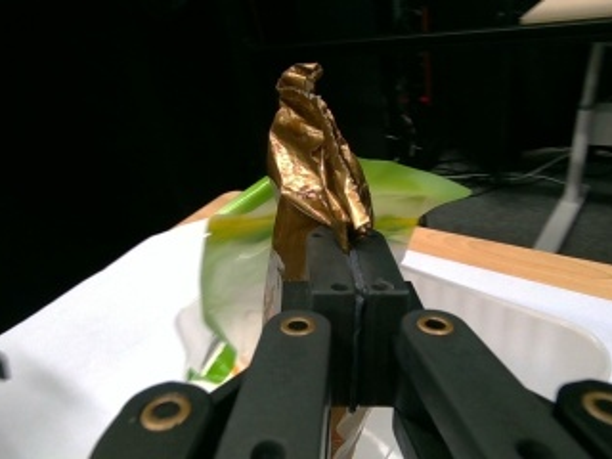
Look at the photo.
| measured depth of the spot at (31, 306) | 1141 millimeters. |
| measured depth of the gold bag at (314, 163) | 118 millimeters. |
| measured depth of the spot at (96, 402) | 353 millimeters. |
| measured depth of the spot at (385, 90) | 1634 millimeters. |
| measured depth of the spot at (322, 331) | 68 millimeters. |
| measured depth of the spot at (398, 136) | 1838 millimeters. |
